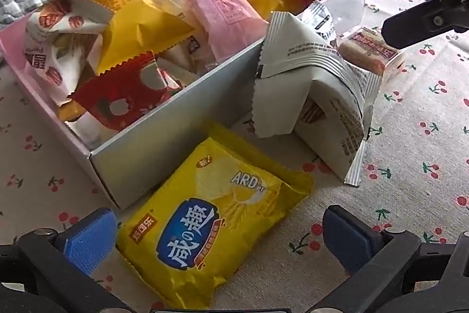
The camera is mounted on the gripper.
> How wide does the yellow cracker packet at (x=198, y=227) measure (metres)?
The yellow cracker packet at (x=198, y=227): about 0.050 m.
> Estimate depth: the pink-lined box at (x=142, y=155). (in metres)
It's about 0.174 m away.
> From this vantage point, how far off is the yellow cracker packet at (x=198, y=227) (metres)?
It's 0.147 m away.
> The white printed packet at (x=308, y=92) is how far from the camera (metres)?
0.172 m, roughly.
